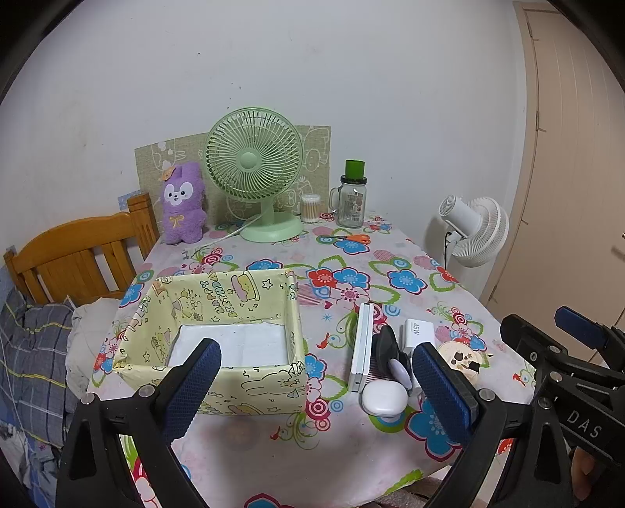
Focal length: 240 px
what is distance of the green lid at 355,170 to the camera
Looks like 23 in.

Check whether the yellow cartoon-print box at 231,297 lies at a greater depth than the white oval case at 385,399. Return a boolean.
true

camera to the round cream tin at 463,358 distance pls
Its depth is about 11 in.

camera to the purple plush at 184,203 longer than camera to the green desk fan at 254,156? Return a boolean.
true

